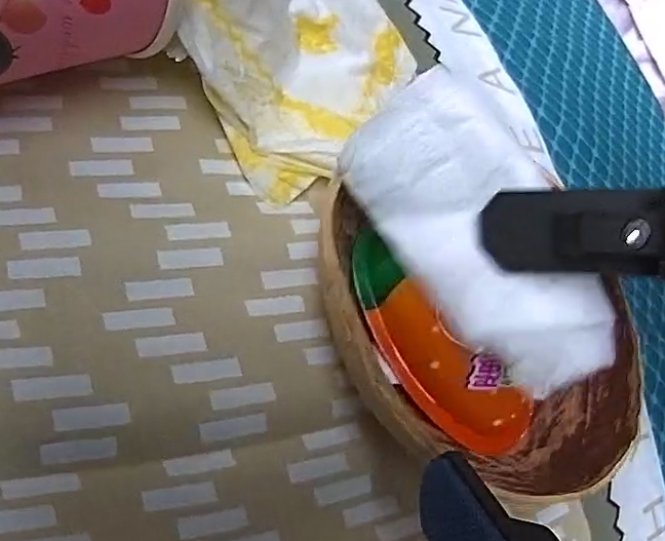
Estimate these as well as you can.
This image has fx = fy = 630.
How far away from the viewer does point (x=477, y=257) sit? Measure in inches. Roughly is fine. Return JSON.
=> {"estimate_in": 6}
How far away from the viewer does point (x=532, y=66) sit? Measure in inches. Roughly is fine. Return JSON.
=> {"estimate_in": 12}
How far away from the viewer does point (x=585, y=396) sit? Measure in inches. Roughly is fine. Return JSON.
=> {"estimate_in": 7}
How far away from the viewer does point (x=179, y=250) sit? Measure in inches. Roughly is fine. Return JSON.
=> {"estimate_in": 6}
How far away from the viewer does point (x=206, y=491) sit? Measure in inches. Roughly is fine. Return JSON.
=> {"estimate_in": 5}
How far away from the viewer does point (x=79, y=390) sit? Measure in inches. Roughly is fine. Return JSON.
=> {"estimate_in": 5}
Give me the depth of point (x=79, y=277). Measure in inches. Roughly is fine. Return JSON.
=> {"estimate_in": 5}
From point (x=79, y=390), how far is point (x=79, y=277)? Measure in inches. Roughly is fine. Return JSON.
=> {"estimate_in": 1}
